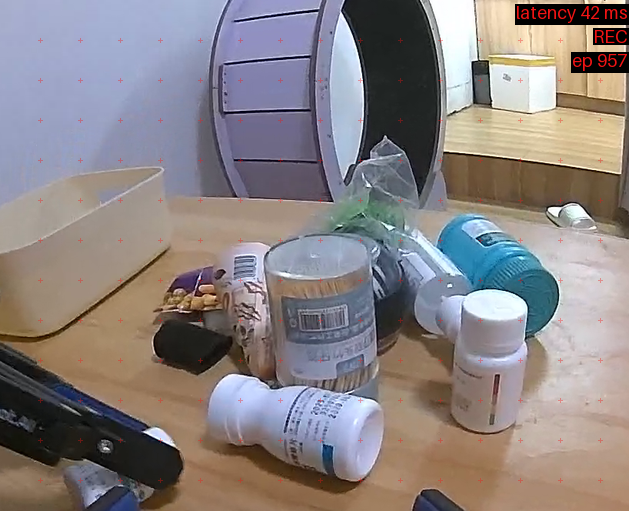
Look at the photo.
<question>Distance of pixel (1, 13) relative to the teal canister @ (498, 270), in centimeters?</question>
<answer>102.3cm</answer>
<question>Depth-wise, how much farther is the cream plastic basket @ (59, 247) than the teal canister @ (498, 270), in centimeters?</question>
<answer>5.4cm</answer>
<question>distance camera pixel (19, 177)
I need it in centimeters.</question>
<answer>100.0cm</answer>
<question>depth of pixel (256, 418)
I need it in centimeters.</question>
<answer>23.6cm</answer>
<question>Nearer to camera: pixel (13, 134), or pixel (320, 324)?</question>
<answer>pixel (320, 324)</answer>
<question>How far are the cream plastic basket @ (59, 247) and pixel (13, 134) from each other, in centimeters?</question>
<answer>76.0cm</answer>
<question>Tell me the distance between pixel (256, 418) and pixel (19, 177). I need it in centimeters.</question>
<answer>96.5cm</answer>
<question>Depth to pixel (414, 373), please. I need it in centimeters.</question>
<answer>29.7cm</answer>
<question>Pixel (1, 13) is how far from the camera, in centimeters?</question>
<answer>90.6cm</answer>
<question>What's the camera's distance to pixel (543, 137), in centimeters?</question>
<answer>245.0cm</answer>
